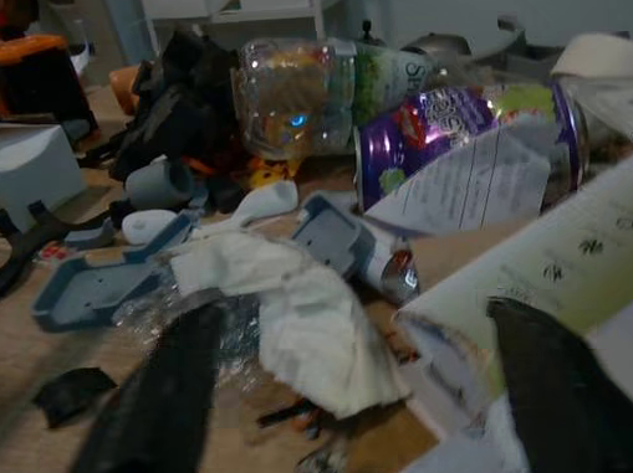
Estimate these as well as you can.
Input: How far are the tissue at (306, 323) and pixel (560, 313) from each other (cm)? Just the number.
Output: 8.4
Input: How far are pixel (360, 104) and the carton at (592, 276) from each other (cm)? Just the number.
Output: 17.2
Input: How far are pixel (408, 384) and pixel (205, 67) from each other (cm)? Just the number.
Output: 25.2
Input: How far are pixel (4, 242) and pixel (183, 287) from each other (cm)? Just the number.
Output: 19.4
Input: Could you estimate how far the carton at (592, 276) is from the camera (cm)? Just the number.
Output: 14.6
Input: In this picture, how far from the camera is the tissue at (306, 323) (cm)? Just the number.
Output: 18.2
